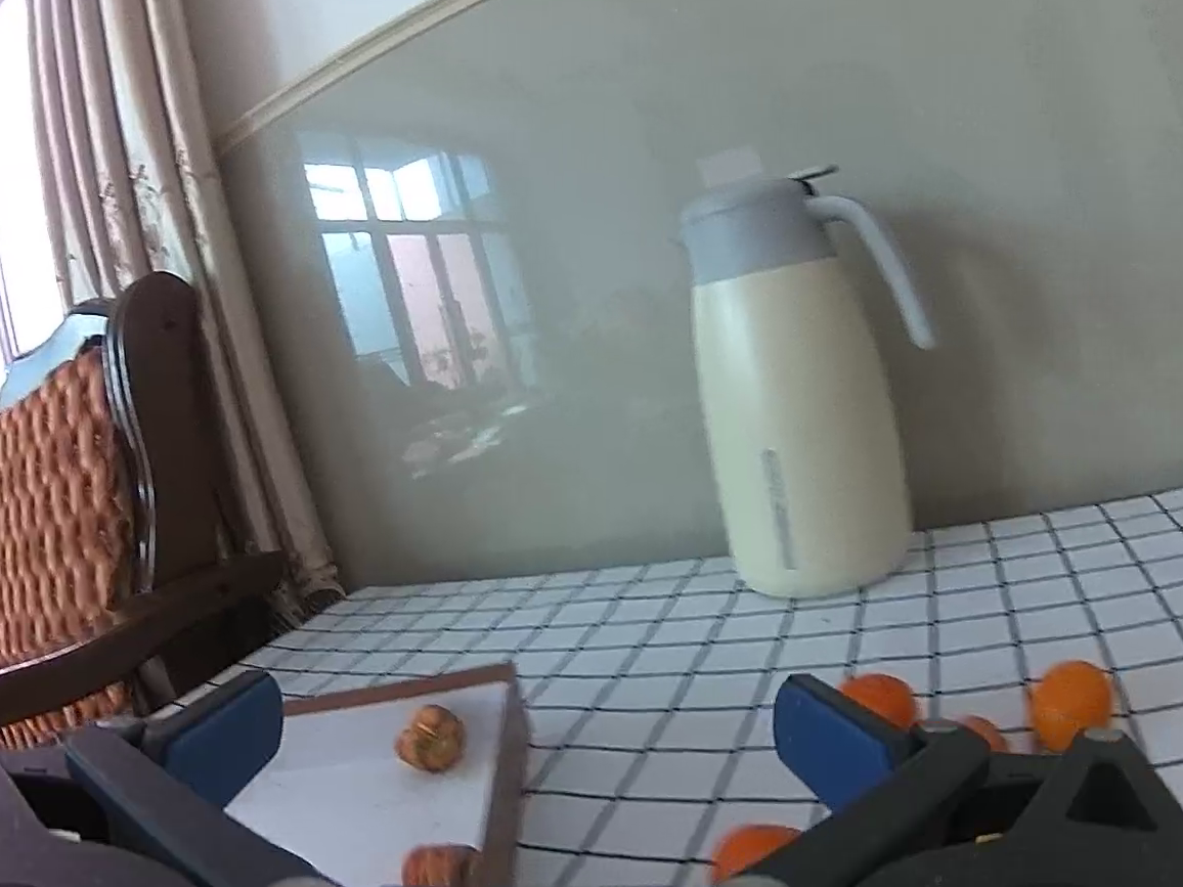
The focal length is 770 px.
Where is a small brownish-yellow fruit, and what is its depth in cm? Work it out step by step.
Location: (432, 744)
Edges: (408, 722), (459, 759)
Size in pixels = sqrt((459 - 408)^2 + (759 - 722)^2) = 63 px
Physical size: about 3.3 cm
Depth = focal length * physical size / size in pixels = 770 * 3.3 / 63 = 40.3 cm
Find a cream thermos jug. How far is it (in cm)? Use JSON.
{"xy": [795, 393], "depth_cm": 45.0}
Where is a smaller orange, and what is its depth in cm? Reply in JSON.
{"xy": [755, 836], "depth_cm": 23.0}
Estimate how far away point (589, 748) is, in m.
0.380
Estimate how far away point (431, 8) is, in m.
0.631
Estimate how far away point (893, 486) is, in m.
0.466
